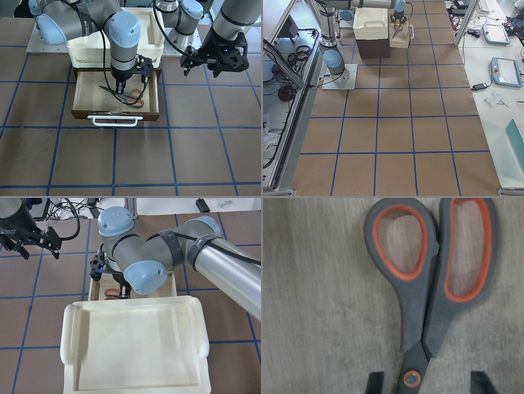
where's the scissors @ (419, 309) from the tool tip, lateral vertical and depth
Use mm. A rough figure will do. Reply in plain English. The move is 3 mm left, 33 mm up and 39 mm forward.
